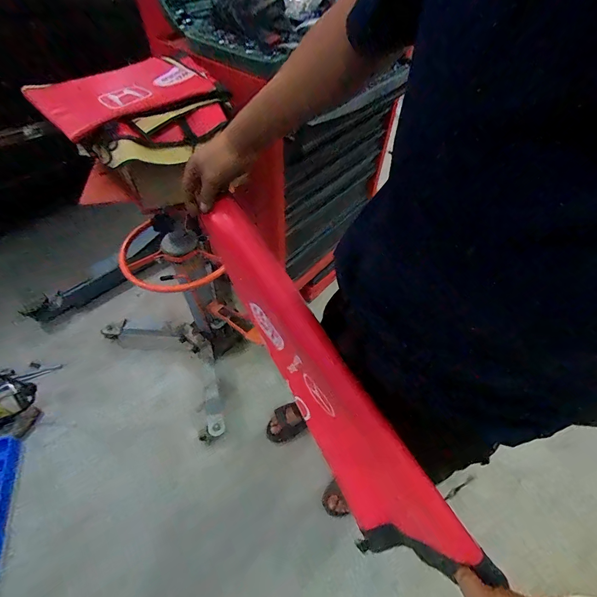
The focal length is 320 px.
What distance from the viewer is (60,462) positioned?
117.5 centimetres

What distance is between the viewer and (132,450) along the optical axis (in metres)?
1.23

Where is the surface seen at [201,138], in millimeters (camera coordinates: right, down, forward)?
(-204, -337, 672)

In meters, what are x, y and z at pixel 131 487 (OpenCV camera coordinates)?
(-0.602, 0.679, 1.150)

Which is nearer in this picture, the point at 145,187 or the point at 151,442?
the point at 145,187

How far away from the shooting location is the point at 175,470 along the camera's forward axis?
116.6 cm

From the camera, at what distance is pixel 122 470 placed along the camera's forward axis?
1183mm

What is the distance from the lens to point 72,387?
137.1 centimetres

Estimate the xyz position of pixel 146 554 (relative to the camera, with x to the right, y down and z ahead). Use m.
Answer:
(-0.504, 0.850, 1.059)

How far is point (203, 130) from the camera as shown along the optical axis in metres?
0.68

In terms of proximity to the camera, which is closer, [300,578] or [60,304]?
[300,578]

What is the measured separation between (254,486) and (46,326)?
1149 millimetres

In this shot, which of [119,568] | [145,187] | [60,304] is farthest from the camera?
[60,304]

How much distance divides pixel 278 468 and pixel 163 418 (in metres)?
0.50

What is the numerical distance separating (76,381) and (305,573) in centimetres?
118.0

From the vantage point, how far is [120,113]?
2.047ft

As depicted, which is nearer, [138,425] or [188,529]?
[188,529]

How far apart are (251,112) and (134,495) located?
50.65 inches

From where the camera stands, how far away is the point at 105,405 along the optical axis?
1.33 metres

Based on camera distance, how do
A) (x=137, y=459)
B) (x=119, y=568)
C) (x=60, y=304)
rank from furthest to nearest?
(x=60, y=304)
(x=137, y=459)
(x=119, y=568)

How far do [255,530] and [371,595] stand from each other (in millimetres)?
417

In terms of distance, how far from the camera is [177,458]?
119.8cm

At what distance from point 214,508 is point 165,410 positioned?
415 mm
